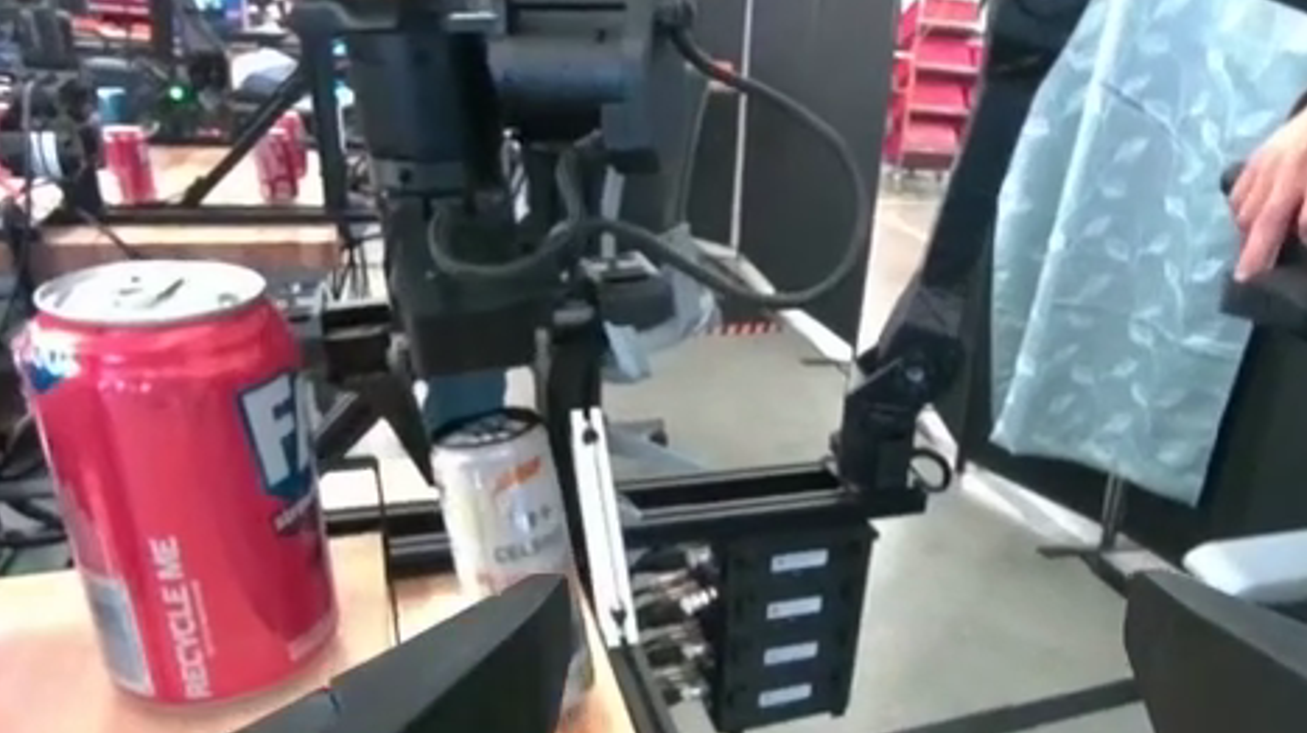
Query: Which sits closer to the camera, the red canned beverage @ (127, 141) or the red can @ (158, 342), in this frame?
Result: It's the red can.
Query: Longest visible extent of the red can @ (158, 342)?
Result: Probably 0.127 meters.
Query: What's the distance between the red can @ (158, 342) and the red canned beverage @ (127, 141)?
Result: I get 1.624 meters.
